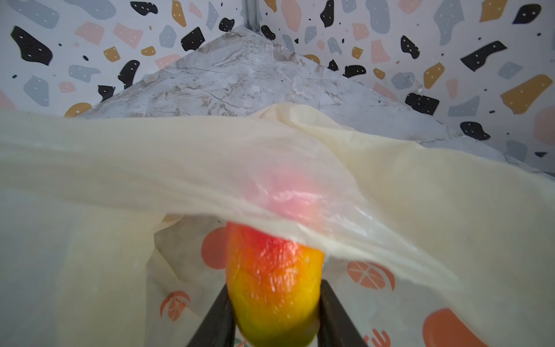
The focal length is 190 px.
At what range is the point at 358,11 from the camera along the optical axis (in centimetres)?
36.0

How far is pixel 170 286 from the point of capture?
198mm

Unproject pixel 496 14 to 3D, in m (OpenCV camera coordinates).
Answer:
(0.306, -0.214, 0.268)

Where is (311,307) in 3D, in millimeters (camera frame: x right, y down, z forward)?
(14, 46, 75)

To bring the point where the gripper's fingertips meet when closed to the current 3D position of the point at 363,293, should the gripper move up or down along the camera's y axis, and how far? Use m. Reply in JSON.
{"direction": "down", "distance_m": 0.059}

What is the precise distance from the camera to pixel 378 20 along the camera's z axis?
1.149 ft

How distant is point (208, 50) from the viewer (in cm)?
40.9

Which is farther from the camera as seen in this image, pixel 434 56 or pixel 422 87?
pixel 422 87

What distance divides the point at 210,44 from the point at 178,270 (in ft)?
1.386

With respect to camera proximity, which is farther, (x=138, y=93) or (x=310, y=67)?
(x=310, y=67)

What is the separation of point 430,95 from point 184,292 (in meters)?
0.497

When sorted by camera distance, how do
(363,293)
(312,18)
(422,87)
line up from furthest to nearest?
1. (312,18)
2. (422,87)
3. (363,293)

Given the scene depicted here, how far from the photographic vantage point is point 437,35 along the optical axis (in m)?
0.315

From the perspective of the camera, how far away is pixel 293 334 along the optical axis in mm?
71

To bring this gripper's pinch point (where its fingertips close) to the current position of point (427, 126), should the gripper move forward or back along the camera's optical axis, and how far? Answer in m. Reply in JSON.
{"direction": "forward", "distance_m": 0.223}

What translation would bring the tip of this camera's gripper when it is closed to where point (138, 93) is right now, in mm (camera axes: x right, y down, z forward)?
(-239, -194, 246)

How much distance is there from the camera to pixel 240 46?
41.8 cm

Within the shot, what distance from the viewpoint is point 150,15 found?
0.345 meters

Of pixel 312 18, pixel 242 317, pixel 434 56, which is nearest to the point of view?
pixel 242 317

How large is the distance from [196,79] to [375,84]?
0.369m

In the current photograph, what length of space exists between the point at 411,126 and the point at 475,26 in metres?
0.150

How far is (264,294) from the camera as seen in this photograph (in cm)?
7.1

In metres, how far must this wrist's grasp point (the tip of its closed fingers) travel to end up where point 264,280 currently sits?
0.029

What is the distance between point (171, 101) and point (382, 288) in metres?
0.393

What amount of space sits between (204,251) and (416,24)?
0.460 metres

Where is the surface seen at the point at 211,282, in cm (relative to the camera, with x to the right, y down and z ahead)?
(-6.5, 9.9, 20.1)

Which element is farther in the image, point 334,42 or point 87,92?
point 334,42
